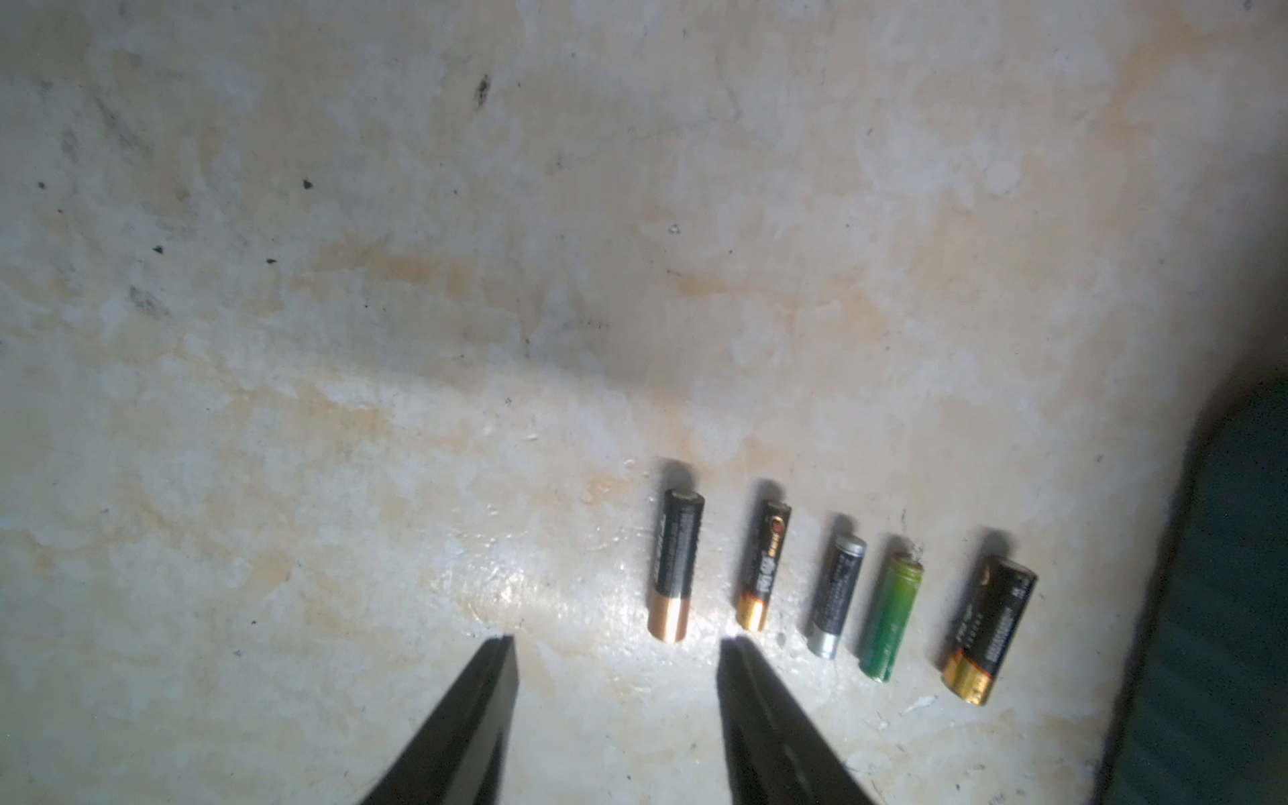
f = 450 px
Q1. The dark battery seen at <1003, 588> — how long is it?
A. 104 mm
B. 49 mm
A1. B

